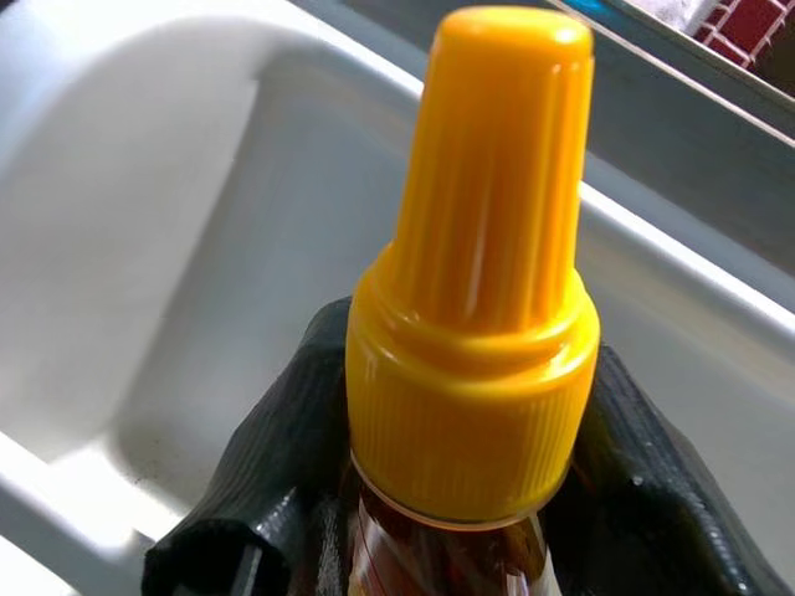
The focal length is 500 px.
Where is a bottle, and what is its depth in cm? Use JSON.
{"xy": [480, 322], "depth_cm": 5.4}
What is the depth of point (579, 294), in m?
0.06
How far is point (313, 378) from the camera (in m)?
0.07
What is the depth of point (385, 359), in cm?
5.7
